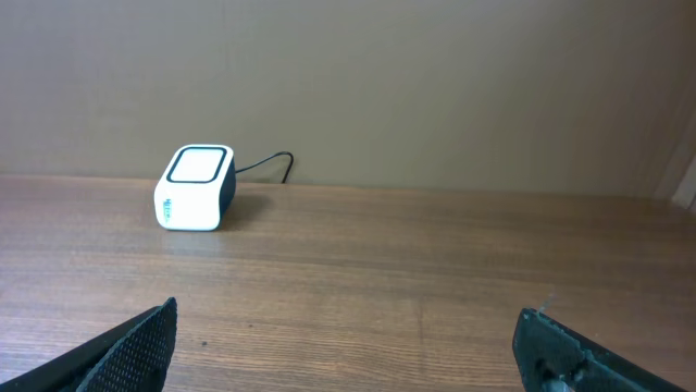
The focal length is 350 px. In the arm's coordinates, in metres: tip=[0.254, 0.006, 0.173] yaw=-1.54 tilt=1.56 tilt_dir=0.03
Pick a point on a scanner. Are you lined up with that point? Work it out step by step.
Scanner: pixel (196, 187)
Where the gripper would land, going straight down: below the image
Offset right in the image ≈ -0.200 m
Offset up in the image ≈ 0.360 m
Image right, in the arm's axes = (cos(yaw), sin(yaw)) = (cos(-1.54), sin(-1.54)) = (0.031, -1.000)
Image up, in the arm's axes = (-sin(yaw), cos(yaw)) = (1.000, 0.031)
Move = offset right * image right + offset up * image up = -0.200 * (0.031, -1.000) + 0.360 * (1.000, 0.031) = (0.354, 0.211) m
New position = tip + move = (0.254, 0.006) + (0.354, 0.211) = (0.608, 0.217) m
Distance to move = sqrt(0.354^2 + 0.211^2) = 0.412 m
Lined up (within 0.02 m)? 0.412 >= 0.02, so no
